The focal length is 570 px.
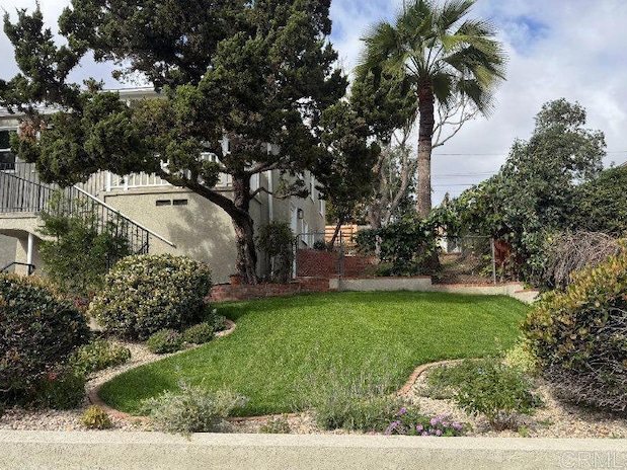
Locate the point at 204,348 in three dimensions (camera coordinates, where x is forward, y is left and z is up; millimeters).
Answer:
(8703, 1671, -1740)

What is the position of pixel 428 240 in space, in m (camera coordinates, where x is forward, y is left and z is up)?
(14.32, -2.91, -0.14)

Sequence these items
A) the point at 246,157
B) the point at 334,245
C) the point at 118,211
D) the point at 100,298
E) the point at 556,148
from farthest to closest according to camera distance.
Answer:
the point at 556,148 > the point at 334,245 > the point at 118,211 > the point at 246,157 > the point at 100,298

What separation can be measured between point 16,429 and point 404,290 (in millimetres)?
9803

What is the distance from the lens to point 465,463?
4510 mm

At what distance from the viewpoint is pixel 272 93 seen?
1223 cm

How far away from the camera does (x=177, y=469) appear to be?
15.4 feet

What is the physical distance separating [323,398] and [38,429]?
9.33ft

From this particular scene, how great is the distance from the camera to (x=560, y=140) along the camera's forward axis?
2247 cm

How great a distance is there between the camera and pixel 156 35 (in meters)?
12.5

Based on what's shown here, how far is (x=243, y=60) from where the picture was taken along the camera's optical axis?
10.6 meters

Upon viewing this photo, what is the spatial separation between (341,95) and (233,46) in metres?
3.33

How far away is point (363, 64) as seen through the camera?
51.2 feet

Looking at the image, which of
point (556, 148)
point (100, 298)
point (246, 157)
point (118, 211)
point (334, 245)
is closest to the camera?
point (100, 298)

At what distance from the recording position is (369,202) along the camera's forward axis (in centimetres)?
2361

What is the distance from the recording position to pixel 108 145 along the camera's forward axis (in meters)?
9.84

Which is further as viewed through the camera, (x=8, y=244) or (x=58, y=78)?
(x=8, y=244)

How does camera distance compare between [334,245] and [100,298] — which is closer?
[100,298]

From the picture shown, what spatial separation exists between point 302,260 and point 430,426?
454 inches

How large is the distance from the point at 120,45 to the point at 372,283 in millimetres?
7953

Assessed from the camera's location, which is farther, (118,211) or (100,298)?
(118,211)

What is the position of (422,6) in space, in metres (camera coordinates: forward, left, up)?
(15.17, -2.92, 6.09)

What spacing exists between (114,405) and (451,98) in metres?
13.3
